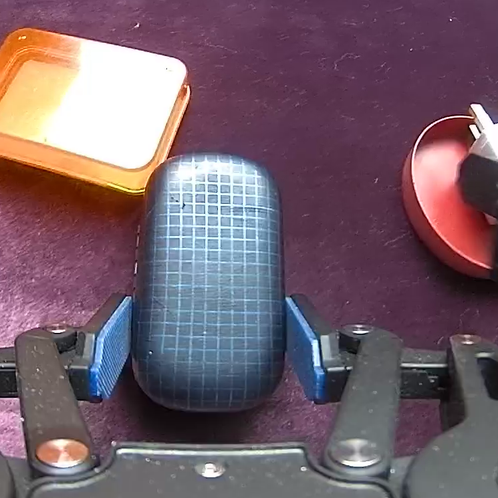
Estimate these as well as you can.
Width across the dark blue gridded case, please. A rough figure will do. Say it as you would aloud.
Forty-one millimetres
